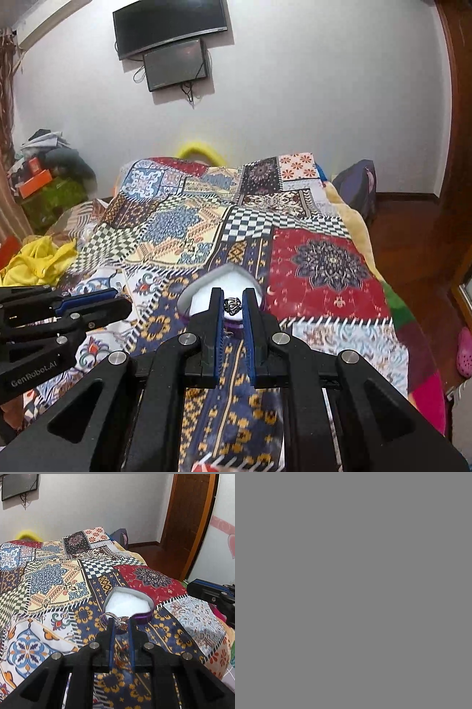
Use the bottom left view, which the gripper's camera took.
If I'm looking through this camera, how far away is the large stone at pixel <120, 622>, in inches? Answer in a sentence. The range from the camera to the large stone at pixel <120, 622> is 5.0 in.
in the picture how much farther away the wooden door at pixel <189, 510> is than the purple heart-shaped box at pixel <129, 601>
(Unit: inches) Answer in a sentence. The additional distance from the camera to the wooden door at pixel <189, 510>, beyond the purple heart-shaped box at pixel <129, 601>, is 41.3 in.
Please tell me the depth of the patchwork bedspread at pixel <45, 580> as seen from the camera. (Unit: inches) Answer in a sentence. Along the camera's viewing axis, the patchwork bedspread at pixel <45, 580> is 12.4 in out.
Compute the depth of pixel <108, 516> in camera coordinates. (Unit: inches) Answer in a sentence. Relative to the camera, pixel <108, 516> sits at a depth of 54.0 in.
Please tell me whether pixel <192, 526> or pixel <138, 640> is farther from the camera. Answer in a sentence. Of pixel <192, 526> and pixel <138, 640>, the one sitting further away is pixel <192, 526>.
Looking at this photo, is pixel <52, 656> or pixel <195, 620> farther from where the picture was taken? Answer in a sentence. Comparing pixel <195, 620> and pixel <52, 656>, the more distant object is pixel <195, 620>.
